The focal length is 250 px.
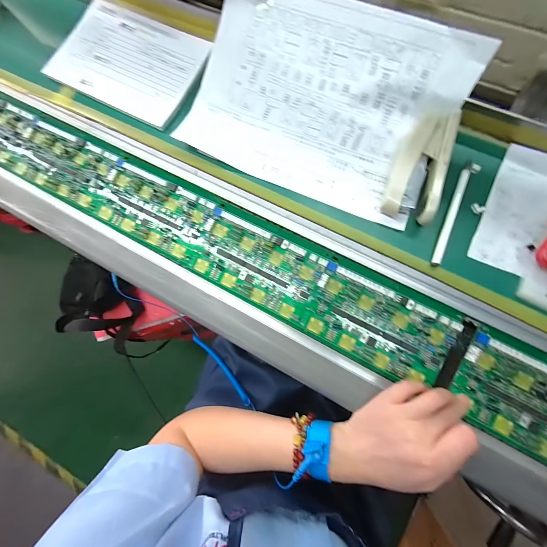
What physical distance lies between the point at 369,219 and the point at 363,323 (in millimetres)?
118

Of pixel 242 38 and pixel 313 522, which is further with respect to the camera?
pixel 242 38

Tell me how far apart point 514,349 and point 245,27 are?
46.6cm

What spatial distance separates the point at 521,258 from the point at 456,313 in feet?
0.272

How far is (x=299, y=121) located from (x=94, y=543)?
1.374 feet

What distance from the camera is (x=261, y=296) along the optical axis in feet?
0.987

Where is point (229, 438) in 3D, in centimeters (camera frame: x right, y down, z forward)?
(-5.1, 19.0, 29.0)

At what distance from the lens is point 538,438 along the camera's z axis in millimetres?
249

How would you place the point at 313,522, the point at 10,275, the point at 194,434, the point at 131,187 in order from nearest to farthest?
1. the point at 313,522
2. the point at 194,434
3. the point at 131,187
4. the point at 10,275

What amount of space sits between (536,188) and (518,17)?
7.78 inches

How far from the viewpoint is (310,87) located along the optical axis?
0.304 metres

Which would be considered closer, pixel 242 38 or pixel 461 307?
pixel 461 307

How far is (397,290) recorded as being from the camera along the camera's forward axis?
0.934ft

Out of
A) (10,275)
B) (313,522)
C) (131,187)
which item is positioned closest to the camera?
(313,522)

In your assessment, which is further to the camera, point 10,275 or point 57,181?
point 10,275

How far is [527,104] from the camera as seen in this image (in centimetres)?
32.7

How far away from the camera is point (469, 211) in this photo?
0.273 m

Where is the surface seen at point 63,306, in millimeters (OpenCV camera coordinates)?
(-466, 73, 557)

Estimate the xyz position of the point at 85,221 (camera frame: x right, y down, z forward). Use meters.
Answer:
(-0.244, -0.068, 0.325)

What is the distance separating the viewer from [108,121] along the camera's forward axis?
34.0cm

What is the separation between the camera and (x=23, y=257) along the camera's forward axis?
1443mm

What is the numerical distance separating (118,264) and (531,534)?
0.556 m

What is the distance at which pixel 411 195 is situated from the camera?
26.6 cm
